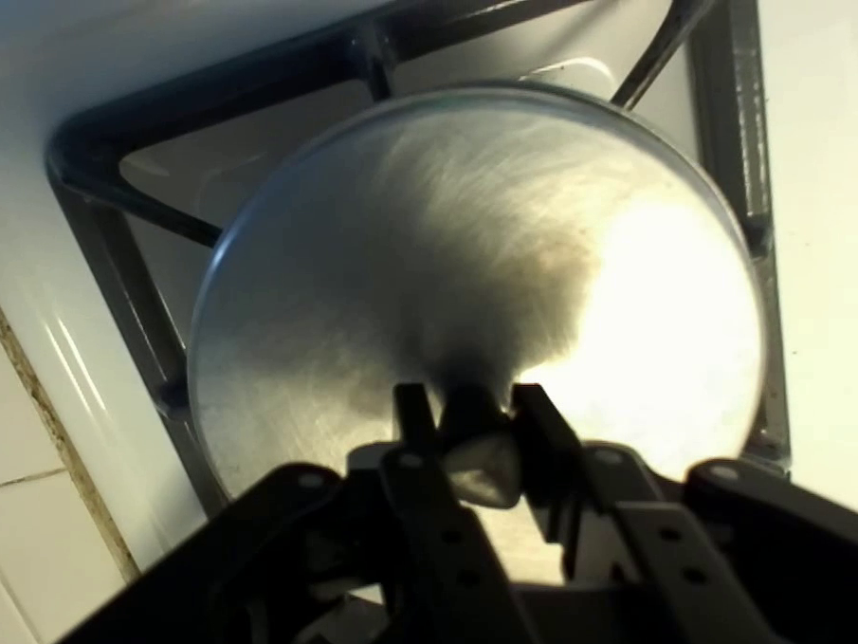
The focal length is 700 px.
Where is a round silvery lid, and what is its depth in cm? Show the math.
Location: (488, 243)
Edges: (199, 297), (752, 274)
Apparent span = √((752 − 199)² + (297 − 274)²) = 553 px
Real span ≈ 14.4 cm
Depth = focal length × real span / apparent span = 700 × 14.4 / 553 = 18.2 cm
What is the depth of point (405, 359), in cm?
18.7
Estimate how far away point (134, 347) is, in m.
0.30
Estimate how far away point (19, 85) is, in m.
0.26
